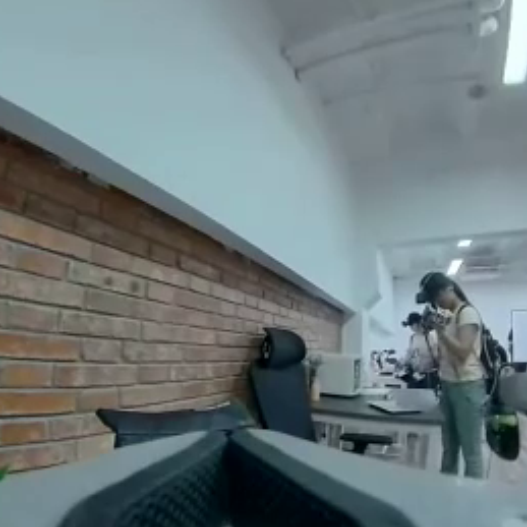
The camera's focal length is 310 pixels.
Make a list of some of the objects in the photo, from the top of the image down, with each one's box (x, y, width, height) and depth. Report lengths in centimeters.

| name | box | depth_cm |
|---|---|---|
| black office chair | [250, 328, 145, 126] | 124.7 |
| white microwave | [317, 352, 47, 45] | 176.9 |
| black office chair | [96, 403, 158, 45] | 41.7 |

